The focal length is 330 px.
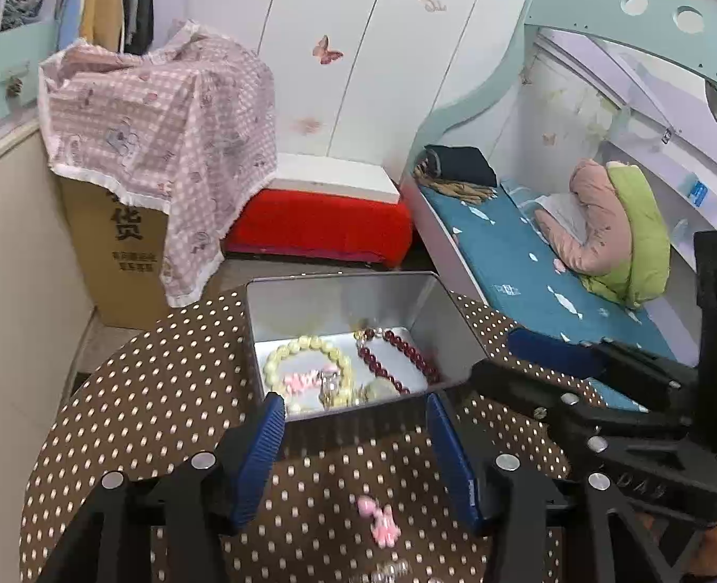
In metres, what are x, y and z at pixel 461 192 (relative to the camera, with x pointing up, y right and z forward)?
(0.427, 0.438, 1.303)

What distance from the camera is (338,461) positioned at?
0.190 m

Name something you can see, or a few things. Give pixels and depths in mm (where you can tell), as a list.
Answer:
- bed (515, 258): 1096 mm
- pale jade pendant (381, 388)
- red bench (320, 221): 1260 mm
- silver tin box (431, 300): 253 mm
- table (146, 412): 175 mm
- pink charm (378, 518): 162 mm

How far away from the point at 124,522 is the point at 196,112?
711mm

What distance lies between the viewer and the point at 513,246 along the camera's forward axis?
1.167 metres

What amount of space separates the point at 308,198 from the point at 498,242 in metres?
0.732

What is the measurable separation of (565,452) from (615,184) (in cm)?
152.3

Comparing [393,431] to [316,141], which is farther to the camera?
[316,141]

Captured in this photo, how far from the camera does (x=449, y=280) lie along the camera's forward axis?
109.6 cm

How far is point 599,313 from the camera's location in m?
1.029

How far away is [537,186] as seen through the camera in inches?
64.53

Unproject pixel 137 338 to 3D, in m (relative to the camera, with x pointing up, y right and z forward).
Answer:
(-0.034, -0.174, 0.213)

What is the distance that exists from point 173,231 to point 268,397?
0.636 meters

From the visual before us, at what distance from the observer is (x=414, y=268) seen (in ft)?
5.268

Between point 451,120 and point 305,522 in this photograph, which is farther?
point 451,120

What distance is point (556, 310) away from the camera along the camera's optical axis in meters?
0.936

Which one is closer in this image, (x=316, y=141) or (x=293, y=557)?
(x=293, y=557)

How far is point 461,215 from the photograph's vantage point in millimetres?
1222
